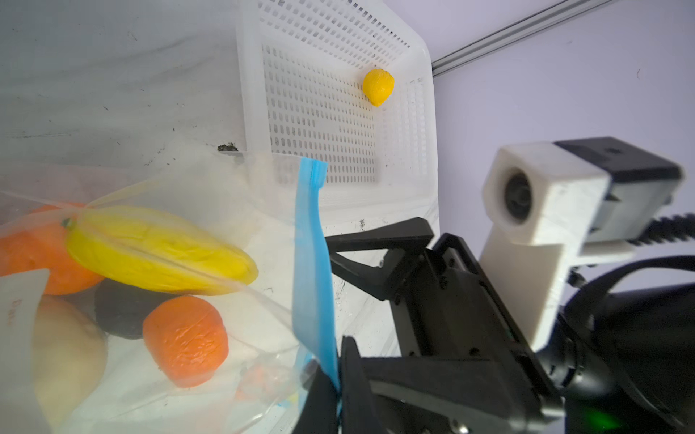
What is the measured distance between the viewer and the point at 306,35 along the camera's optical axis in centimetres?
34.2

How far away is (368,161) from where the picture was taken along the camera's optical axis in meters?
0.471

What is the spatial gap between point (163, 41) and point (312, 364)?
30.9 centimetres

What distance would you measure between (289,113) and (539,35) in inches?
25.23

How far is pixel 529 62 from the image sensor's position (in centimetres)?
58.7

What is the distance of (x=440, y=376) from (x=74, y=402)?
0.845ft

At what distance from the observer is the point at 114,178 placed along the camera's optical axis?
0.708 feet

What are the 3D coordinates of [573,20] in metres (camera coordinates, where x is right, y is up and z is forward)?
(0.509, 0.393, 0.532)

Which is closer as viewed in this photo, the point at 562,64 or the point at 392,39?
the point at 392,39

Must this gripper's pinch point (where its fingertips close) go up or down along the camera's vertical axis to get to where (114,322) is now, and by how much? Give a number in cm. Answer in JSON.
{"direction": "down", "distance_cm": 2.8}

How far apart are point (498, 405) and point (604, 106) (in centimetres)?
71.2

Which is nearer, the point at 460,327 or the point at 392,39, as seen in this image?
the point at 460,327

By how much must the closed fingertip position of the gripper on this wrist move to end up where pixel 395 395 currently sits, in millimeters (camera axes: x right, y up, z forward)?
(23, -18, 5)

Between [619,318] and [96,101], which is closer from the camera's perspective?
[619,318]

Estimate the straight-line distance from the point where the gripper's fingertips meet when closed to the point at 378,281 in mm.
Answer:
93

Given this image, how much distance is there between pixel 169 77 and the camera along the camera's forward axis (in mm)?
246

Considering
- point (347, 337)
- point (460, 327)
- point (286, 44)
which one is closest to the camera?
point (347, 337)

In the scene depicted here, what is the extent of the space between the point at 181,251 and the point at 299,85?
0.275 metres

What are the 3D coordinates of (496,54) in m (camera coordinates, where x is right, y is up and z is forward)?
(0.403, 0.384, 0.631)

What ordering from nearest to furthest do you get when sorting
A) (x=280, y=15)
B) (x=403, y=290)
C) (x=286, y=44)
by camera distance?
(x=403, y=290) → (x=280, y=15) → (x=286, y=44)

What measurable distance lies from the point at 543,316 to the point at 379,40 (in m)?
0.415

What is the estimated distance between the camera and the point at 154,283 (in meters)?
0.176

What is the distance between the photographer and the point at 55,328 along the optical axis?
160mm

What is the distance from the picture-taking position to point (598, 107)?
52.1cm

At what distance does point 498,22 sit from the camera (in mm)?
567

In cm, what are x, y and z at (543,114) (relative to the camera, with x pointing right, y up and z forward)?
(48.3, 21.9, 58.1)

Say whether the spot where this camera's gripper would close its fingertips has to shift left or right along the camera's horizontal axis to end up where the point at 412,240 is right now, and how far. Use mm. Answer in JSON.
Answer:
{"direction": "right", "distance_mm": 47}
